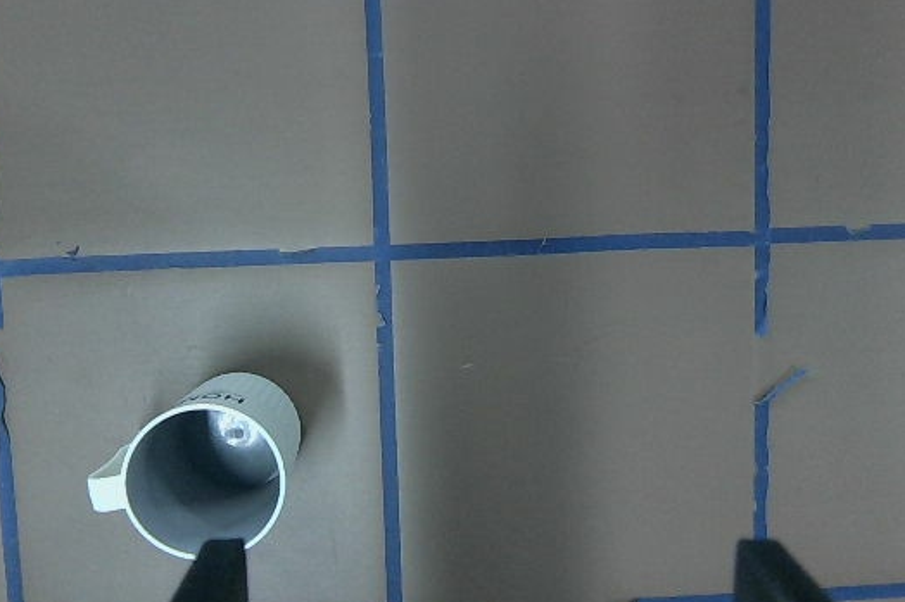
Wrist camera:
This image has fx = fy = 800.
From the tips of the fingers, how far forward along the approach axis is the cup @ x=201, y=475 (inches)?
About 12.9 in along the axis.
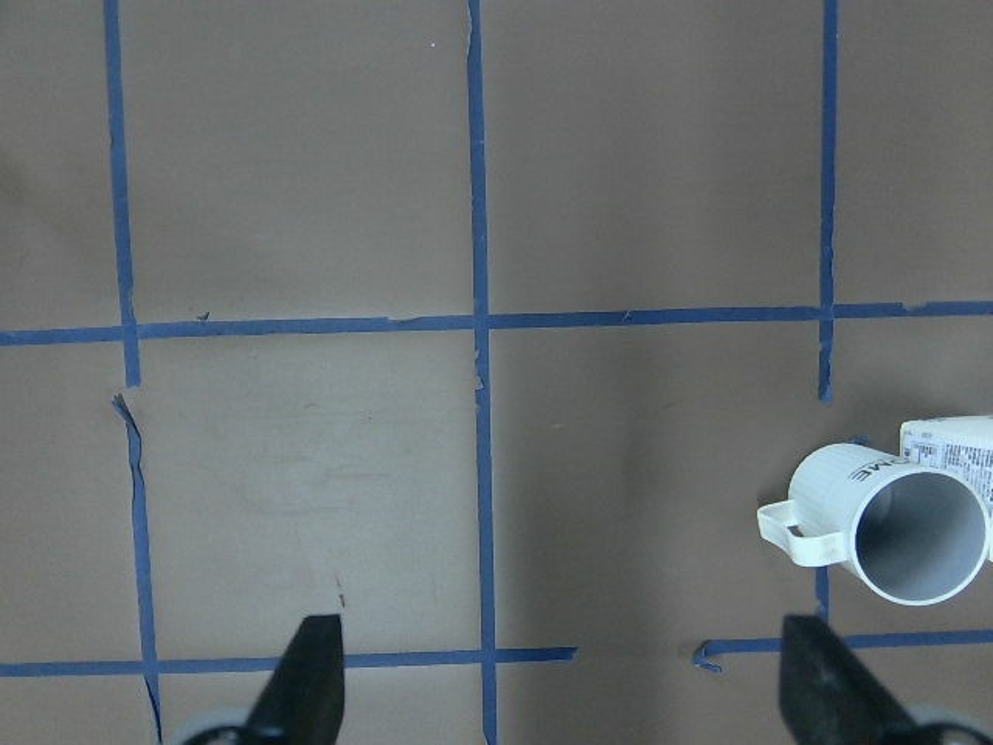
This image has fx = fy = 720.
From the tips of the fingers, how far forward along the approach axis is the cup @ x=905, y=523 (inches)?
About 12.8 in along the axis.
